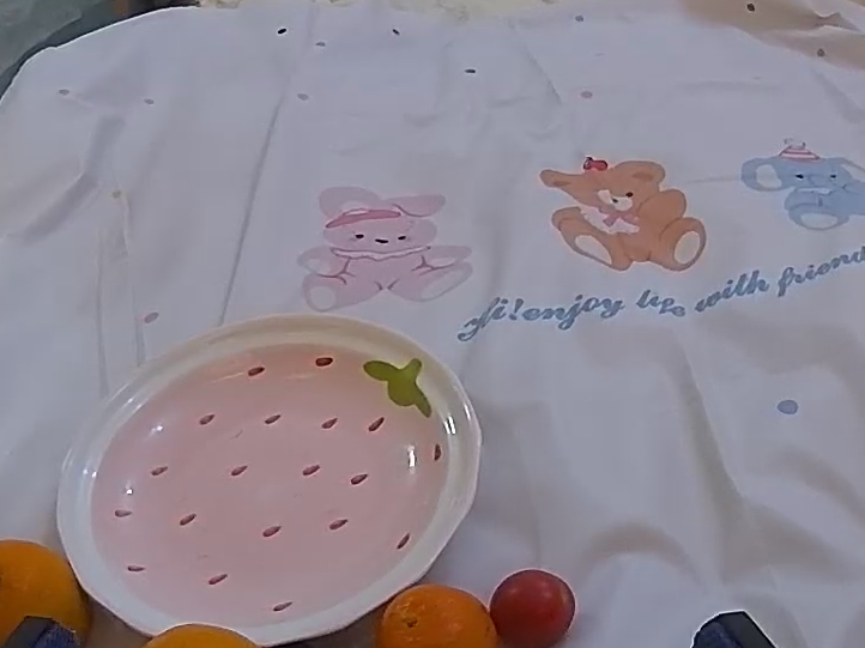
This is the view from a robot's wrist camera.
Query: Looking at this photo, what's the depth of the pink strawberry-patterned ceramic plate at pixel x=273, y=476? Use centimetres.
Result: 35.6 centimetres
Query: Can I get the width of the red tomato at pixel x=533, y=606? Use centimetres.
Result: 3.1 centimetres
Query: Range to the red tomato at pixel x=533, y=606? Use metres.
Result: 0.257 metres
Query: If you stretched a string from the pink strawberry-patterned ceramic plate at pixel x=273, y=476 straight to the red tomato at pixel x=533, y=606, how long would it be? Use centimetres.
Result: 15.2 centimetres
